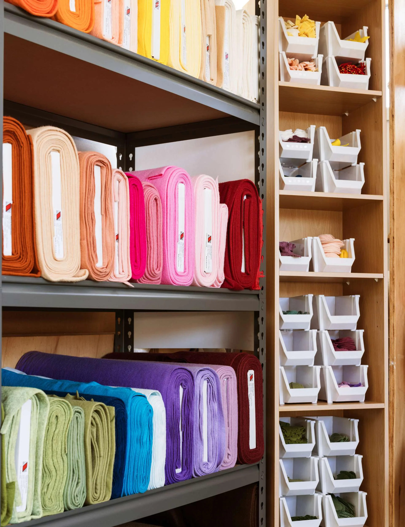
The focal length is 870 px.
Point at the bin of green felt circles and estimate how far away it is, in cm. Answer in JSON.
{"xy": [340, 473], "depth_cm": 214.2}
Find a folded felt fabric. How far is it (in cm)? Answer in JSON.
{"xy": [57, 204], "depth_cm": 144.2}
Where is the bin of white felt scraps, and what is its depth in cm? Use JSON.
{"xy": [343, 45], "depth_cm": 214.3}
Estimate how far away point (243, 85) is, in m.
1.809
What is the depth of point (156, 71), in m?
1.596
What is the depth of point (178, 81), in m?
1.633
